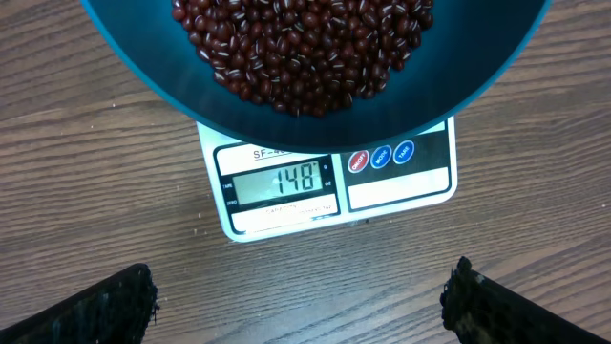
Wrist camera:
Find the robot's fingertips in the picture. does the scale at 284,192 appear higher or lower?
higher

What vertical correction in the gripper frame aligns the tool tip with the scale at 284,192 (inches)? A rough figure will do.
down: 1 inch

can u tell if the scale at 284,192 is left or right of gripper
left

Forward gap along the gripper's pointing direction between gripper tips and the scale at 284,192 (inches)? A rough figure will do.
around 4 inches

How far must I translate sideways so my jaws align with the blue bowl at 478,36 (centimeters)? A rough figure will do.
right: 7 centimeters

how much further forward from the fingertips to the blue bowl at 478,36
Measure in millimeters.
around 65 millimeters

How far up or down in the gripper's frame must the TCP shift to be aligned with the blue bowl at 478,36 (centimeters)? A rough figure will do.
up: 7 centimeters

